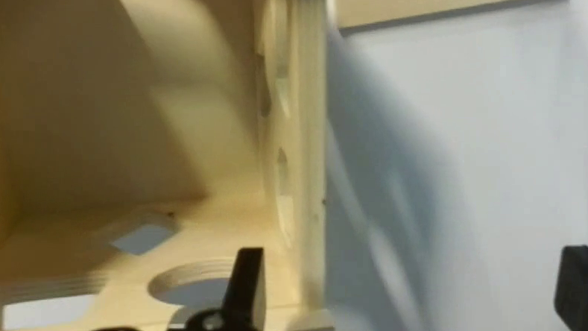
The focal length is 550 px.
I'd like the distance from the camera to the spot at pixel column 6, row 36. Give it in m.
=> 0.238 meters
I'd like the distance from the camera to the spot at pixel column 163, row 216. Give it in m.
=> 0.257 meters
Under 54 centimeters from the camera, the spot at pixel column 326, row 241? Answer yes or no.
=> yes
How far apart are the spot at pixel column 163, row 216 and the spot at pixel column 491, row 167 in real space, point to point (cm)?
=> 19.6 centimeters
